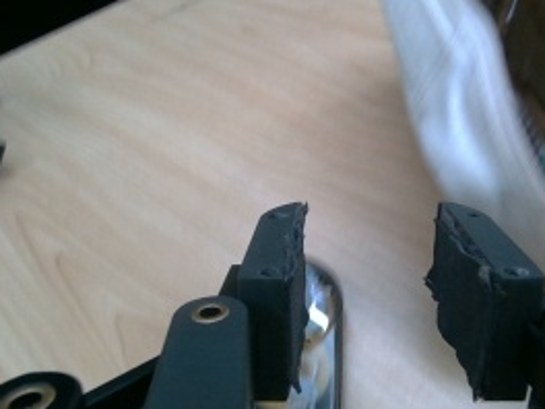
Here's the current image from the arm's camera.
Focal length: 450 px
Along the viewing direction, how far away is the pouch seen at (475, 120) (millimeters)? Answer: In camera coordinates, the pouch seen at (475, 120) has a depth of 120 mm.
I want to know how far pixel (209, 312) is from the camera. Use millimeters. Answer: In this image, the depth of pixel (209, 312) is roughly 73 mm.
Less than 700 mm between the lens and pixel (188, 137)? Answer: Yep
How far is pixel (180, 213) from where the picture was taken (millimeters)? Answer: From where the picture was taken, pixel (180, 213) is about 254 mm away.
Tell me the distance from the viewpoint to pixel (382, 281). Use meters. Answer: The distance from the camera to pixel (382, 281) is 0.197 m.
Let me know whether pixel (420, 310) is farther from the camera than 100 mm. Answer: Yep
